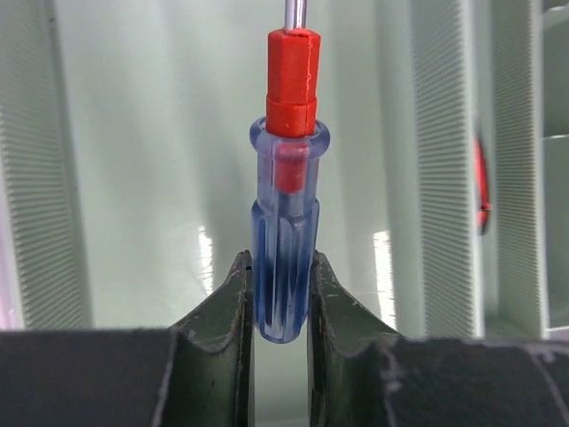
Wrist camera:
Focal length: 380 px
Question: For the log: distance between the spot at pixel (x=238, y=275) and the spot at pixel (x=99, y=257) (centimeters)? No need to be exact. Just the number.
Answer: 9

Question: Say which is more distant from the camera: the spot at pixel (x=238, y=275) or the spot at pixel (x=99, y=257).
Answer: spot at pixel (x=99, y=257)

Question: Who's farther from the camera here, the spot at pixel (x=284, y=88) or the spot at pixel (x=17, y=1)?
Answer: spot at pixel (x=17, y=1)

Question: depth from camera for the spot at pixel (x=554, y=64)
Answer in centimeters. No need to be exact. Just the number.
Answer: 33

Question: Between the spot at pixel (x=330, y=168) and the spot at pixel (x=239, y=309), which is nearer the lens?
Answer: spot at pixel (x=239, y=309)

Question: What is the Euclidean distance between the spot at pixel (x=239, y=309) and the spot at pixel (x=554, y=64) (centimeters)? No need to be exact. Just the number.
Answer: 38

